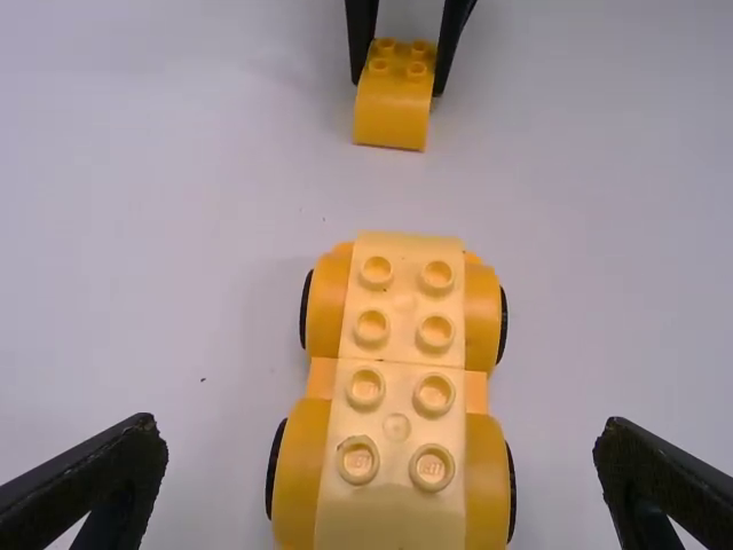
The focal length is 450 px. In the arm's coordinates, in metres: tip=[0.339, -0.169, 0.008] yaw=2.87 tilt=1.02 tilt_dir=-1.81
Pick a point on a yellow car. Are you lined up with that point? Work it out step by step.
Yellow car: at (395, 397)
Where the gripper would land if it went straight down: (380, 447)
Error right in the image ~ 0.004 m
Error up in the image ~ 0.012 m
Image right, in the arm's axes = (cos(yaw), sin(yaw)) = (cos(2.87), sin(2.87)) = (-0.963, 0.268)
Image up, in the arm's axes = (-sin(yaw), cos(yaw)) = (-0.268, -0.963)
Move = error right * image right + error up * image up = 0.004 * (-0.963, 0.268) + 0.012 * (-0.268, -0.963) = (-0.007, -0.010) m
New position = tip + move = (0.339, -0.169) + (-0.007, -0.010) = (0.332, -0.179) m
Length of the move = sqrt((-0.007)**2 + (-0.010)**2) = 0.012 m
Lined up (within 0.02 m)? 0.012 < 0.02, so yes
